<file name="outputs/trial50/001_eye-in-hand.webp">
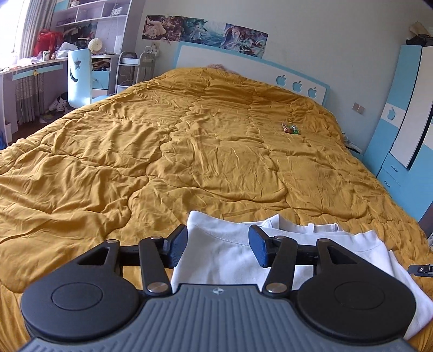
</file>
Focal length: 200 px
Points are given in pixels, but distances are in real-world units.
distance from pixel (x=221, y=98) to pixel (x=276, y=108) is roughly 44.7 centimeters
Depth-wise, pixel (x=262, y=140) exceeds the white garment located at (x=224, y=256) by 52.9 centimeters.
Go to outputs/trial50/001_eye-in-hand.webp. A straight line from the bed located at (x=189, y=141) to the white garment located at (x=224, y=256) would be 40.5 centimeters long.
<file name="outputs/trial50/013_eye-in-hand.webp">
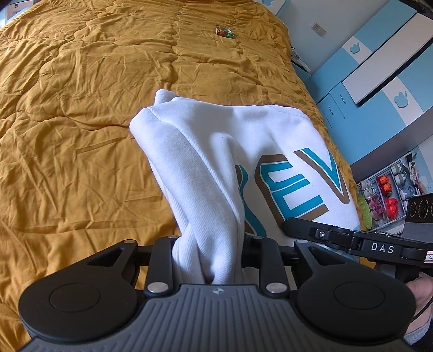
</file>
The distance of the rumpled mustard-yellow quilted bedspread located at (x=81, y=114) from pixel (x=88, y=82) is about 9.8 centimeters.
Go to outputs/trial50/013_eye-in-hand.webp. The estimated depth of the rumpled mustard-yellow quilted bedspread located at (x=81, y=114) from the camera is 30.3 centimeters.
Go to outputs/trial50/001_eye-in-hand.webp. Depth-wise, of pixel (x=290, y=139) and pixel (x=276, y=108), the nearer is pixel (x=290, y=139).
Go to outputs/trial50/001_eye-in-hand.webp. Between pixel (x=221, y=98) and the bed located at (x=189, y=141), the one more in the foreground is the bed located at (x=189, y=141).
